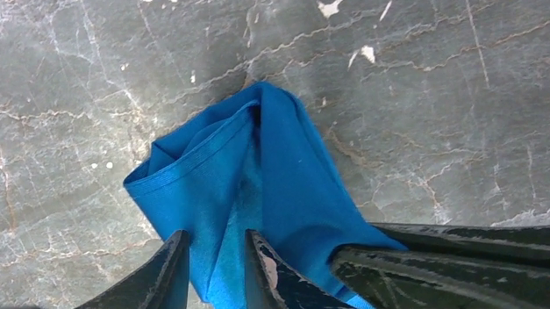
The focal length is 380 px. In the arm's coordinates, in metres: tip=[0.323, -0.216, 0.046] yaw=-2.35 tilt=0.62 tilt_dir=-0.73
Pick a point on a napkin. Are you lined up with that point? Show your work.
Napkin: pixel (276, 161)
Where the gripper would land if it went straight down: (215, 235)
Error right in the picture: about 0.023 m
Error up in the picture: about 0.032 m
Picture right, in the arm's axes = (cos(yaw), sin(yaw)) = (cos(-2.35), sin(-2.35)) = (-0.703, -0.711)
Picture up, in the arm's axes = (-sin(yaw), cos(yaw)) = (0.711, -0.703)
Move = error right * picture right + error up * picture up = 0.023 * (-0.703, -0.711) + 0.032 * (0.711, -0.703) = (0.007, -0.039) m
New position = tip + move = (0.323, -0.216) + (0.007, -0.039) = (0.330, -0.255) m
Distance to move = sqrt(0.007^2 + (-0.039)^2) = 0.040 m
Lined up (within 0.02 m)? 0.040 >= 0.02, so no
